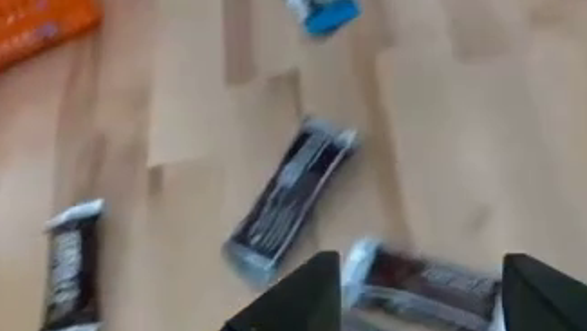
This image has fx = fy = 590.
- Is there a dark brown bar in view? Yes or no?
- Yes.
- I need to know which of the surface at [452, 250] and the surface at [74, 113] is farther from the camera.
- The surface at [74, 113].
